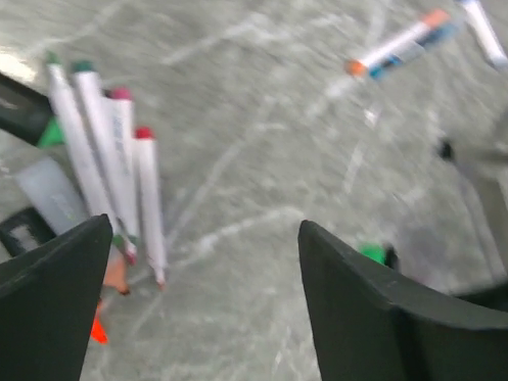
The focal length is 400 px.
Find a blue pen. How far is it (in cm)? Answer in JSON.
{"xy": [445, 30], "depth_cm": 38.6}
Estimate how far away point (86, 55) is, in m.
0.235
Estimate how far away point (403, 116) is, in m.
0.376
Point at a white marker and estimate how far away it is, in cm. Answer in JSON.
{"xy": [145, 142], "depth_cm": 25.1}
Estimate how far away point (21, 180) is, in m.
0.222
